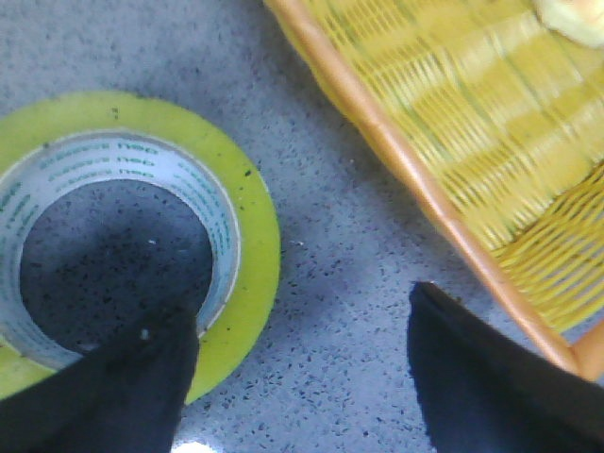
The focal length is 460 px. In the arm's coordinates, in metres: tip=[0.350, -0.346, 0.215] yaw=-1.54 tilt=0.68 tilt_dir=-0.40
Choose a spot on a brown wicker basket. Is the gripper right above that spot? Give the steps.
Brown wicker basket: pixel (478, 104)
Spot straight below the gripper: (253, 335)
Error right in the picture ~ 0.138 m
Error up in the picture ~ 0.133 m
Picture right, in the arm's axes = (cos(yaw), sin(yaw)) = (cos(-1.54), sin(-1.54)) = (0.031, -1.000)
Picture up, in the arm's axes = (-sin(yaw), cos(yaw)) = (1.000, 0.031)
Move = error right * picture right + error up * picture up = 0.138 * (0.031, -1.000) + 0.133 * (1.000, 0.031) = (0.137, -0.134) m
Target = tip + move = (0.350, -0.346) + (0.137, -0.134) = (0.487, -0.480) m
Distance to move = sqrt(0.137**2 + (-0.134)**2) = 0.192 m
Lined up (within 0.02 m)? 0.192 >= 0.02, so no
